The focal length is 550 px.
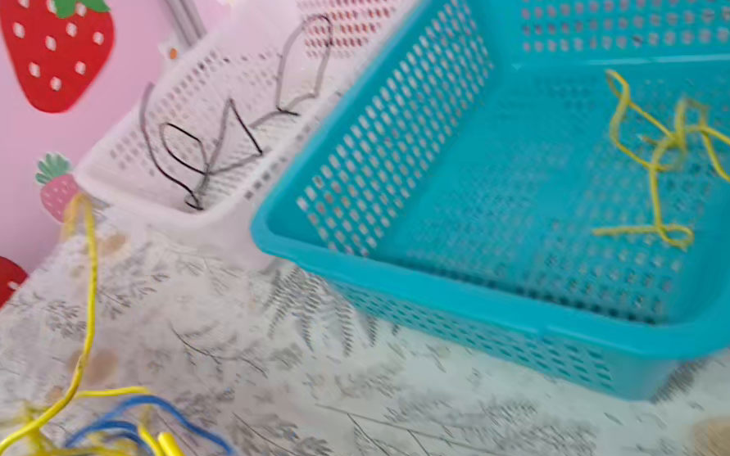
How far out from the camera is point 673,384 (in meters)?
0.328

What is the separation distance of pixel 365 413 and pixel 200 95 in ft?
1.376

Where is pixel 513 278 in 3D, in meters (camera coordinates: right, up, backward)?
(0.093, -0.034, -0.402)

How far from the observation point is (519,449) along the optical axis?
324 mm

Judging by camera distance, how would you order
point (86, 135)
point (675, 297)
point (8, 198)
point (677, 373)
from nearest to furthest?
point (677, 373) → point (675, 297) → point (8, 198) → point (86, 135)

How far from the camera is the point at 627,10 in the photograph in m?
0.498

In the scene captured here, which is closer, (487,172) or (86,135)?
(487,172)

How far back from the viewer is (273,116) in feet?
2.199

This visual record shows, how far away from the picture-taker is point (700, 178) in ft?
1.355

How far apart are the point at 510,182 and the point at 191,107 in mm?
361

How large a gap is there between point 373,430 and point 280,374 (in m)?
0.088

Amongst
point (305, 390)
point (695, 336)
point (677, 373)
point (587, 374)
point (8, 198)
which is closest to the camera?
point (695, 336)

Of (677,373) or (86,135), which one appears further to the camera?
(86,135)

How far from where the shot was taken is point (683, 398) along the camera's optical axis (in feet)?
1.057

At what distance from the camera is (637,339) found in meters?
0.235

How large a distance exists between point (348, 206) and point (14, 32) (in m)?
0.536

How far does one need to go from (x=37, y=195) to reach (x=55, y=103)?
12.2 cm

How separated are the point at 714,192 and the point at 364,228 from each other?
216mm

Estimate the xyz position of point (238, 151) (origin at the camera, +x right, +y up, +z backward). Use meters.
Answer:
(-0.154, 0.084, -0.642)

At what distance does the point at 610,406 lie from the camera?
0.329m

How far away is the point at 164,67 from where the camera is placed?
2.771 ft

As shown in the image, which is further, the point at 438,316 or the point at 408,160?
the point at 408,160

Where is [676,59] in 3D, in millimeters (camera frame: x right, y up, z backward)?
(225, 117, -496)
